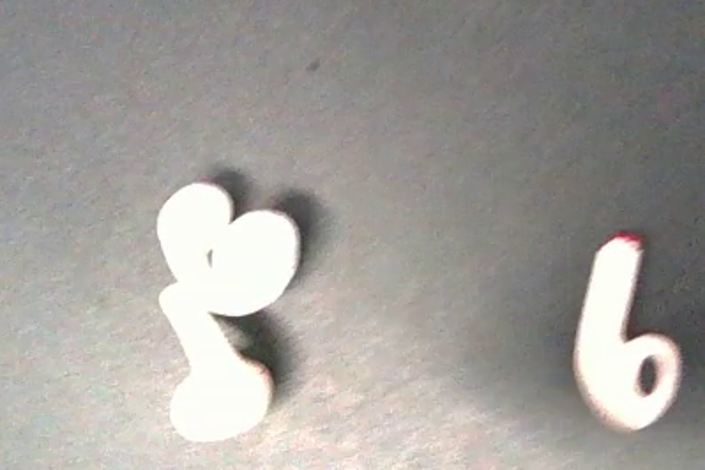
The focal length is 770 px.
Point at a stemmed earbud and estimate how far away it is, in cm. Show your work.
Location: (234, 257)
Opposite edges: (227, 197), (227, 437)
Size in the image = 437 - 197 = 240 px
Physical size ≈ 4.6 cm
Distance from the camera = focal length * physical size / size in the image = 770 * 4.6 / 240 = 14.8 cm
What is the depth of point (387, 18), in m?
0.146
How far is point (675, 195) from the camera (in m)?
0.136
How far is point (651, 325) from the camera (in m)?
0.137
